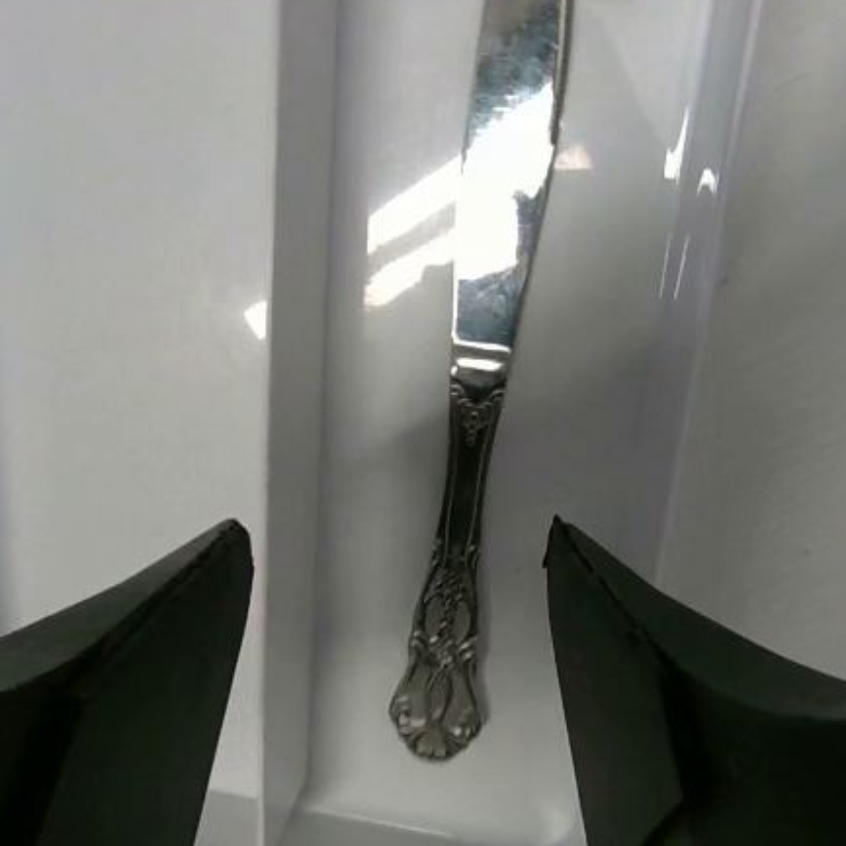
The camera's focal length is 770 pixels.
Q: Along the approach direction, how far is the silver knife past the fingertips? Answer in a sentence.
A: The silver knife is 9.1 centimetres ahead.
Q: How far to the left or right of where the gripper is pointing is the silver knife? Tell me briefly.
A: 2.5 centimetres right, more or less.
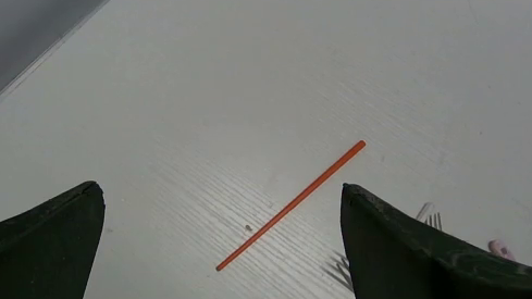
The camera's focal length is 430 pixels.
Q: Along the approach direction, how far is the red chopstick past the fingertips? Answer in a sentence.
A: The red chopstick is 18.6 centimetres ahead.
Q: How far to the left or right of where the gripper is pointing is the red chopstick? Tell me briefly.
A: 12.8 centimetres right, more or less.
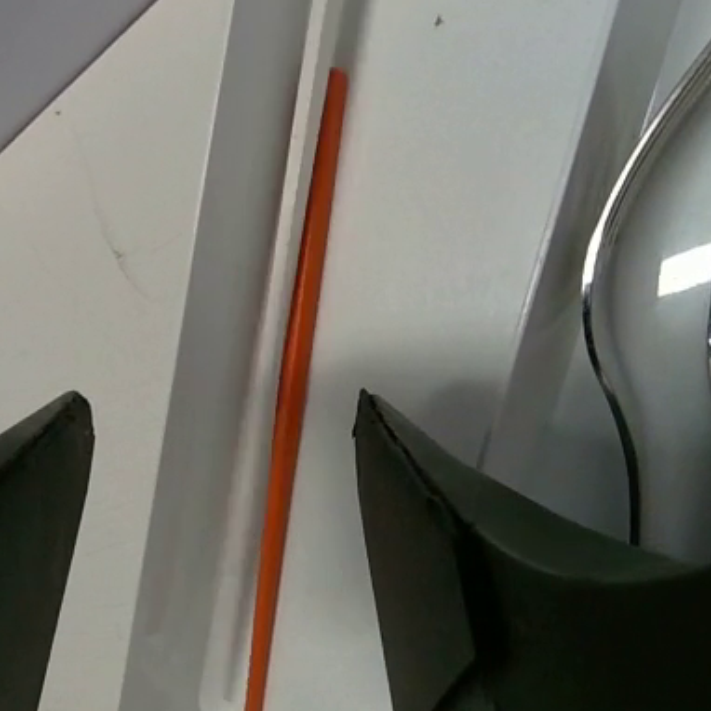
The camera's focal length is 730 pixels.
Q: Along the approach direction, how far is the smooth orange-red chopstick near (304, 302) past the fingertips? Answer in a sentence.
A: The smooth orange-red chopstick is 4.6 centimetres ahead.
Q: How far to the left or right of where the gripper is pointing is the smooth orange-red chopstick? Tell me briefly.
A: 1.9 centimetres right, more or less.
